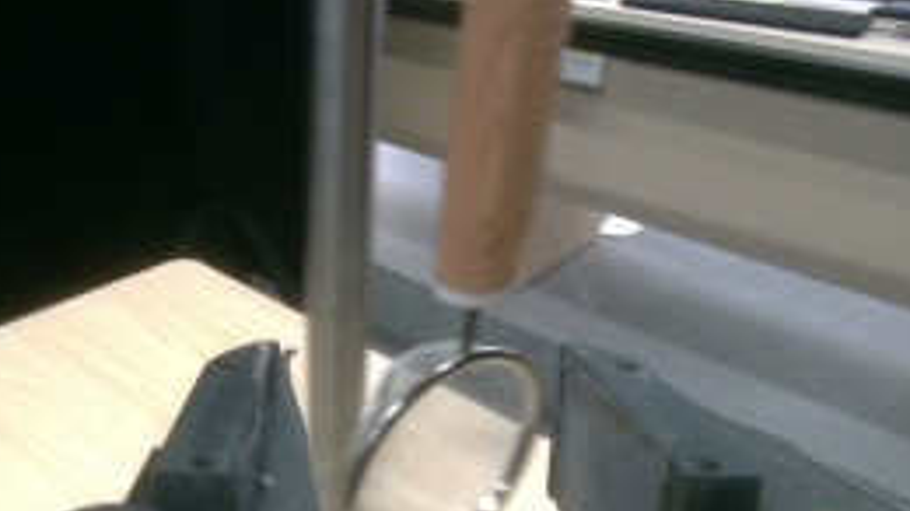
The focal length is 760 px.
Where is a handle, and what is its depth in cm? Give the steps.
Location: (516, 8)
Opposite edges: (455, 111), (549, 122)
Size in pixels = √((549 − 455)² + (122 − 111)²) = 95 px
True size ≈ 1.8 cm
Distance = focal length × true size ÷ size in pixels = 760 × 1.8 ÷ 95 = 14.4 cm
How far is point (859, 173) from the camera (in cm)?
126.0
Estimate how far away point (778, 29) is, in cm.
126.3
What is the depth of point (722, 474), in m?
0.070
